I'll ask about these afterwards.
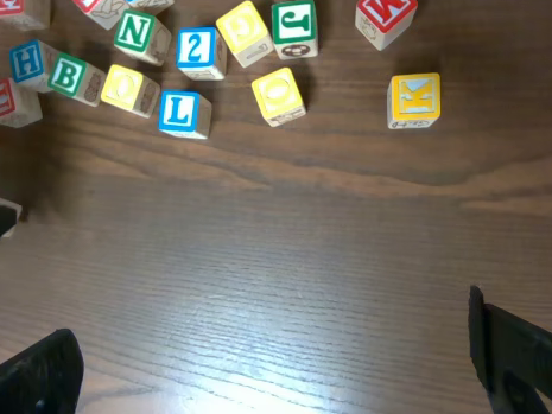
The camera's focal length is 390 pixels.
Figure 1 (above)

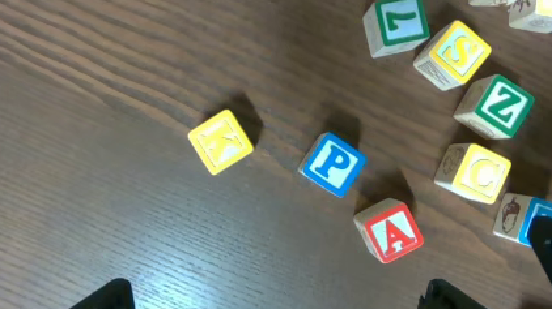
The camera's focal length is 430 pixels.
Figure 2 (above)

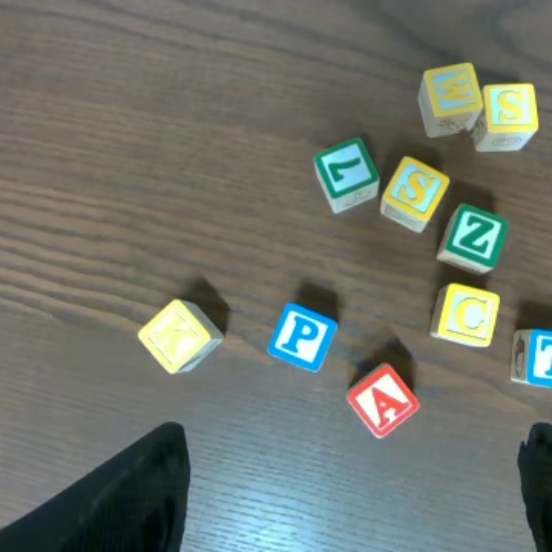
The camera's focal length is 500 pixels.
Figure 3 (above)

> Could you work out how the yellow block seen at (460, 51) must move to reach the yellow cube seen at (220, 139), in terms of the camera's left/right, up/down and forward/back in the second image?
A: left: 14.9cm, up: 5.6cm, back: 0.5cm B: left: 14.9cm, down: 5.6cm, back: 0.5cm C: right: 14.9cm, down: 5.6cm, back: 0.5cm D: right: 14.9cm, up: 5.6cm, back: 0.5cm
B: left: 14.9cm, down: 5.6cm, back: 0.5cm
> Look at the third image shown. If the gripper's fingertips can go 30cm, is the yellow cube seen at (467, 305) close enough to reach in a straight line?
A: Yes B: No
A: Yes
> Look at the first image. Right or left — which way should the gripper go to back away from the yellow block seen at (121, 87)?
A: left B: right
B: right
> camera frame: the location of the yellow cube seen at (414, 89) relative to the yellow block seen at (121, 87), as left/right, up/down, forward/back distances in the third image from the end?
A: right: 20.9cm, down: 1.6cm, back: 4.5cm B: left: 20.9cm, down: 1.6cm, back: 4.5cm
A: right: 20.9cm, down: 1.6cm, back: 4.5cm
